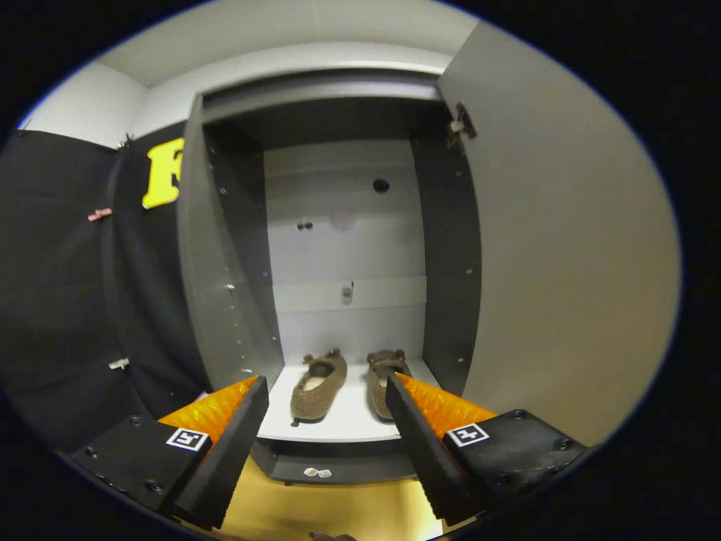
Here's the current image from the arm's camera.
Quick one: depth of pixel (x=341, y=114) in centimeters? Answer: 30.7 cm
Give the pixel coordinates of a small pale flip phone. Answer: no small pale flip phone visible
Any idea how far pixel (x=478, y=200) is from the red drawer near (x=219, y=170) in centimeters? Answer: not in view
Relative to pixel (x=442, y=252), how far back does pixel (x=403, y=297) sit in centimeters? Answer: 11.0 cm
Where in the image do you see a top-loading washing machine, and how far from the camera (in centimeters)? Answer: not in view
Locate the tall grey shoe cabinet and estimate the distance from the camera (centimeters). Answer: (x=224, y=285), 29.3 cm
